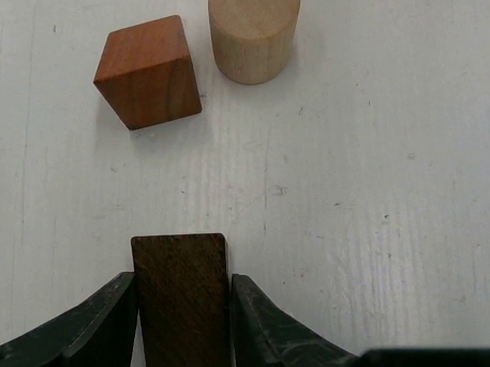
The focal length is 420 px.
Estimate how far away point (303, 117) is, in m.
0.157
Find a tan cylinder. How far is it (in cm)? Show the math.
Location: (252, 9)
Edge pixels: (210, 30), (294, 30)
Span in pixels = 294 - 210 = 84 px
Physical span: about 2.7 cm
Distance from the camera = focal length * physical span / span in pixels = 420 * 2.7 / 84 = 13.5 cm
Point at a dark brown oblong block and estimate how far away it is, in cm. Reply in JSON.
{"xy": [180, 270], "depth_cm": 13.7}
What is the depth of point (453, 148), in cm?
15.0
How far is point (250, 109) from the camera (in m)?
0.160
